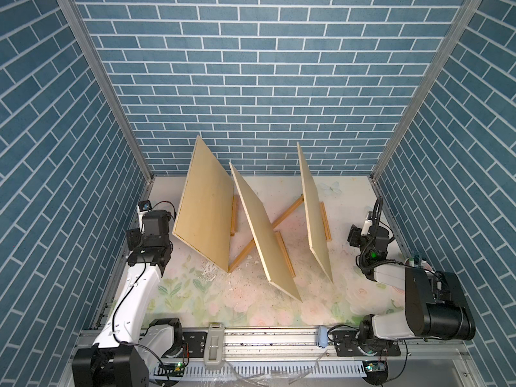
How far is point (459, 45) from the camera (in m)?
0.775
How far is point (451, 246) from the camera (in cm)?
80.1
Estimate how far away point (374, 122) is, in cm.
103.7
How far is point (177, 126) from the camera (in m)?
1.049
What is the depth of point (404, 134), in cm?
104.9
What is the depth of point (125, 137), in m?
1.052
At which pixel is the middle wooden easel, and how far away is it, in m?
(233, 230), 0.966 m
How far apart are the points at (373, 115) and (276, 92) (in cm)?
43.9
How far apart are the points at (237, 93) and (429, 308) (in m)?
0.875
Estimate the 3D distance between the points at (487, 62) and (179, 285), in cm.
119.8
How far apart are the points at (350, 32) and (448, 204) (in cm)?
66.2
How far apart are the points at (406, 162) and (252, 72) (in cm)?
75.1
